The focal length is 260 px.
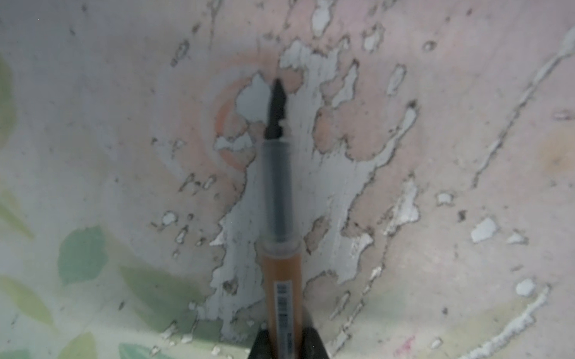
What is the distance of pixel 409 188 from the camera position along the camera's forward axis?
0.248 feet

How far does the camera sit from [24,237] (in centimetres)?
8.7

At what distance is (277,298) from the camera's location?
0.082m

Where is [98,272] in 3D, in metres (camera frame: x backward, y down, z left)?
(-0.089, 0.030, 0.066)

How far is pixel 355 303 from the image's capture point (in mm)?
87

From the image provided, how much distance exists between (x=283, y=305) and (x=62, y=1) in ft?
0.323

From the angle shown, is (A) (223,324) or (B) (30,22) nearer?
(B) (30,22)

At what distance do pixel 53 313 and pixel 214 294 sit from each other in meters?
0.064

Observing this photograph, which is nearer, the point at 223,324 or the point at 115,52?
the point at 115,52

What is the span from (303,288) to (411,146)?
2.10 inches

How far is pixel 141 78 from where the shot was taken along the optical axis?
0.235ft

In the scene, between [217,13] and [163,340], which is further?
[163,340]

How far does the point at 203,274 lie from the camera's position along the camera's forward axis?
0.087 m

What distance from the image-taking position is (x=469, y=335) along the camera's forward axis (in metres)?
0.088

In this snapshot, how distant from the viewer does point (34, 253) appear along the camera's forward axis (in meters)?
0.089

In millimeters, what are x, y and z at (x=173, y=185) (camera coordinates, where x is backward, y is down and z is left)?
(-79, 2, 35)

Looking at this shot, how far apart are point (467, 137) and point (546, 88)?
0.020 m

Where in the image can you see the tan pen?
(280, 258)
